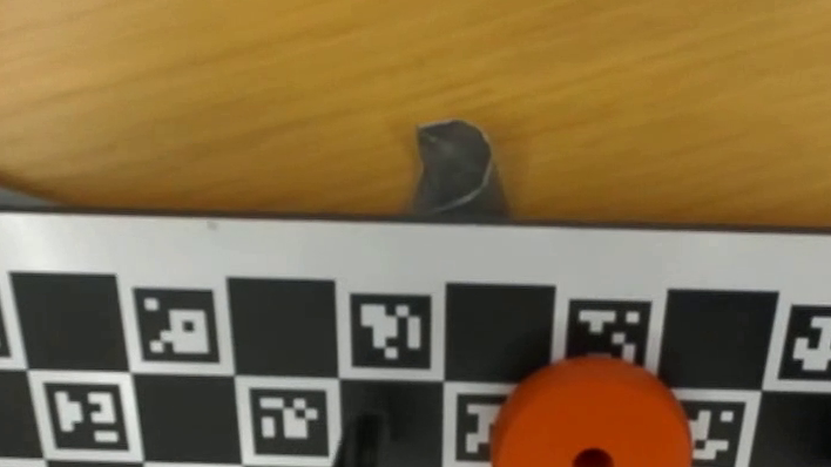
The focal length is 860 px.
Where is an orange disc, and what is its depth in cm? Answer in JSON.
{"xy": [593, 428], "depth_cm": 15.6}
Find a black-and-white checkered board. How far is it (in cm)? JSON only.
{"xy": [19, 387], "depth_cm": 16.8}
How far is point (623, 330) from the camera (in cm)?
15.8
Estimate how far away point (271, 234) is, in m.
0.153
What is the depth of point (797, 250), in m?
0.151
